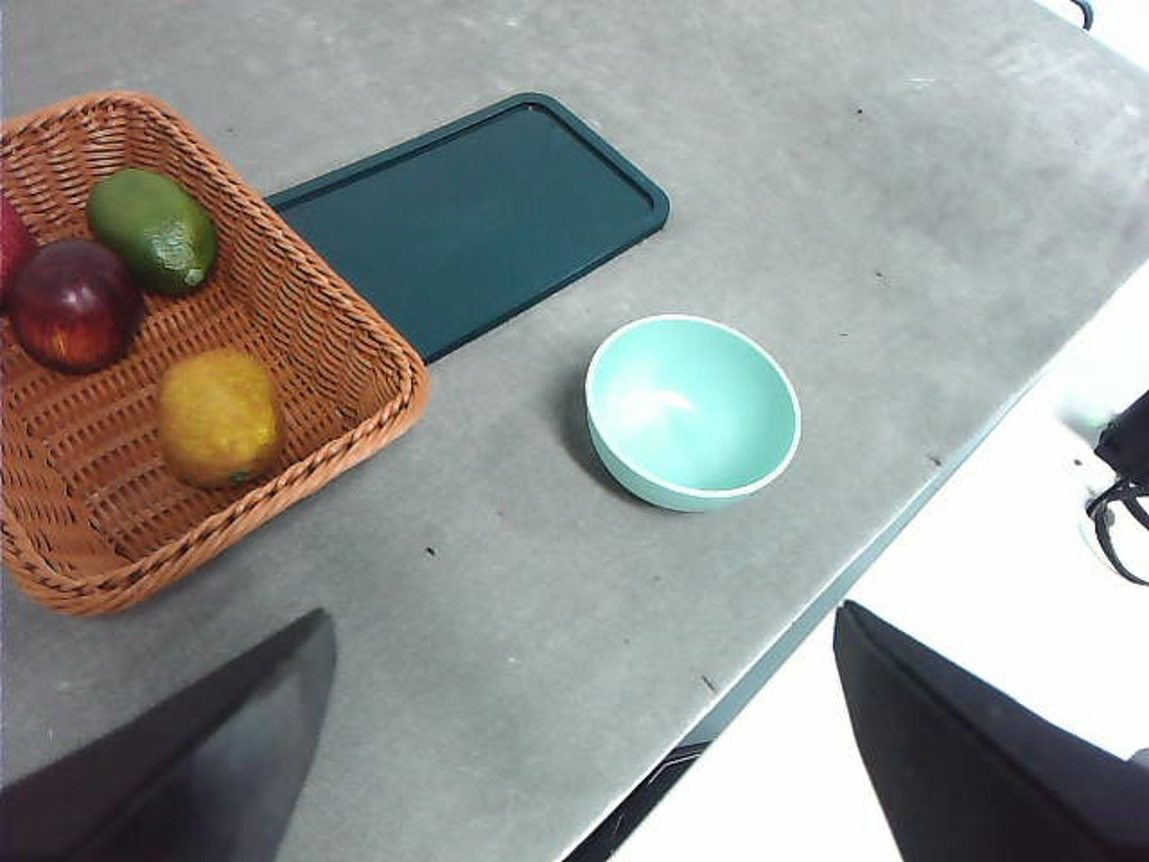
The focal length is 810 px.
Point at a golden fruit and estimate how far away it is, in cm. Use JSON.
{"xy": [153, 230], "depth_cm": 43.4}
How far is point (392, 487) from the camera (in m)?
0.443
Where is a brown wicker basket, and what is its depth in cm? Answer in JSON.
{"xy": [343, 306], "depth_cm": 42.2}
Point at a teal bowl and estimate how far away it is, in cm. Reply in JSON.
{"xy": [695, 410], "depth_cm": 49.7}
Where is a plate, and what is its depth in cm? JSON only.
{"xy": [471, 216], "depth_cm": 56.3}
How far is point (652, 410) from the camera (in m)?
0.504
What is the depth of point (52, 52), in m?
0.582
